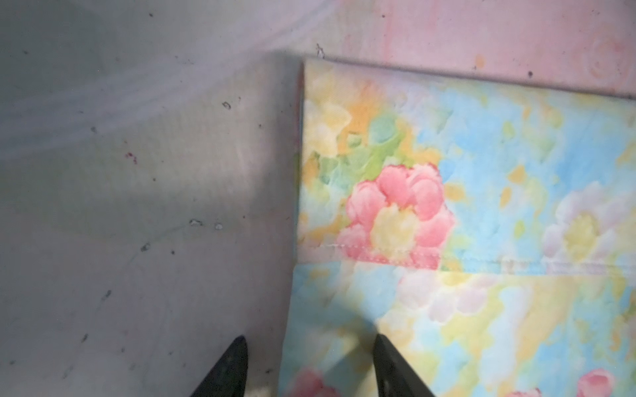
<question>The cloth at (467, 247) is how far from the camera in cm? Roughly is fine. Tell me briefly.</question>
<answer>Depth: 9 cm.</answer>
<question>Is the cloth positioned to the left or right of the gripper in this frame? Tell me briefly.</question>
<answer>Right, judging by the image.</answer>
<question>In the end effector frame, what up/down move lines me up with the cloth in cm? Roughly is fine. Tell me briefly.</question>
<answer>4 cm up relative to the gripper axis.</answer>
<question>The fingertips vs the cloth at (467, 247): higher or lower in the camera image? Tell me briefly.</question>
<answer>The fingertips are lower in the camera image.</answer>
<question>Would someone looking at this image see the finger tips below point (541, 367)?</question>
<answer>No.</answer>
